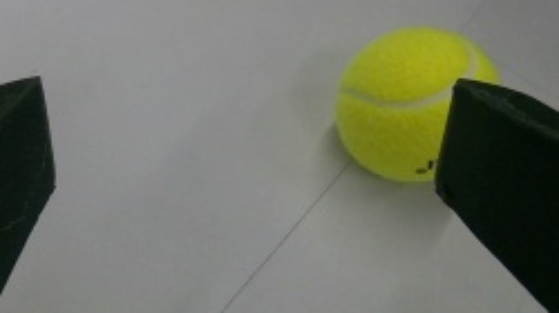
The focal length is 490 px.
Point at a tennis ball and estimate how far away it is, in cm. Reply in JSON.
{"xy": [403, 72], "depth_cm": 18.7}
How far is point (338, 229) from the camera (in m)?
0.21
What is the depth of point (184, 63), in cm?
25.3
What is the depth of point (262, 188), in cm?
21.9
